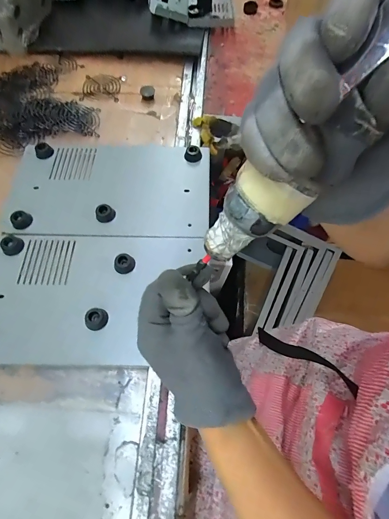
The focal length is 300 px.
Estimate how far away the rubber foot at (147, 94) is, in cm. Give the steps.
Edge pixels: (147, 85), (147, 101)
True span ≈ 2.7 cm
Span in pixels = 101 - 85 = 16 px
Depth = focal length × true span / span in pixels = 300 × 2.7 / 16 = 50.6 cm
